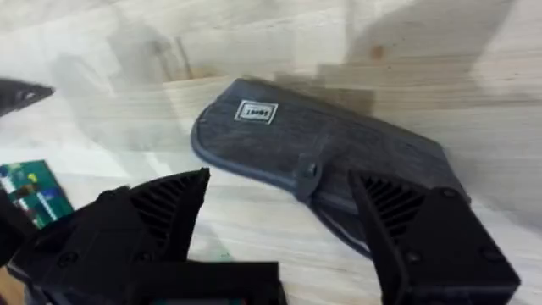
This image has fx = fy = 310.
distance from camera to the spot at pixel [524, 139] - 23.9 cm
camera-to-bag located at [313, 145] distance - 23.5 cm
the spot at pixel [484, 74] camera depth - 23.1 cm
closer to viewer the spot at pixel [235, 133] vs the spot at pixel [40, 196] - the spot at pixel [235, 133]
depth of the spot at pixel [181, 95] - 35.8 cm
